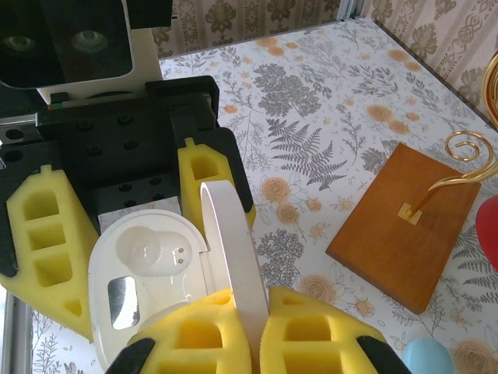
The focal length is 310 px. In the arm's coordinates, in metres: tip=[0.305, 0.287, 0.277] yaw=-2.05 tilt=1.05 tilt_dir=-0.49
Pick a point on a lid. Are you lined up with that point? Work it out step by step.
Lid: at (233, 249)
Going straight down, the gripper lands at: (255, 302)
Error right in the picture: about -0.006 m
Error up in the picture: about 0.007 m
Picture right, in the arm's axes = (cos(yaw), sin(yaw)) = (cos(-2.05), sin(-2.05)) = (-0.461, -0.887)
Picture up, in the arm's axes = (-sin(yaw), cos(yaw)) = (0.887, -0.461)
Move = error right * picture right + error up * picture up = -0.006 * (-0.461, -0.887) + 0.007 * (0.887, -0.461) = (0.009, 0.002) m
Goal = tip + move = (0.305, 0.287) + (0.009, 0.002) = (0.314, 0.289) m
Distance to move = sqrt(0.009^2 + 0.002^2) = 0.009 m
Lined up (within 0.02 m)? 0.009 < 0.02, so yes
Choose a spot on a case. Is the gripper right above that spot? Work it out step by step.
Case: at (148, 265)
Going straight down, the gripper lands at: (255, 302)
Error right in the picture: about -0.035 m
Error up in the picture: about 0.013 m
Picture right, in the arm's axes = (cos(yaw), sin(yaw)) = (cos(-2.05), sin(-2.05)) = (-0.461, -0.887)
Picture up, in the arm's axes = (-sin(yaw), cos(yaw)) = (0.887, -0.461)
Move = error right * picture right + error up * picture up = -0.035 * (-0.461, -0.887) + 0.013 * (0.887, -0.461) = (0.028, 0.025) m
Goal = tip + move = (0.305, 0.287) + (0.028, 0.025) = (0.333, 0.312) m
Distance to move = sqrt(0.028^2 + 0.025^2) = 0.038 m
Lined up (within 0.02 m)? 0.038 >= 0.02, so no
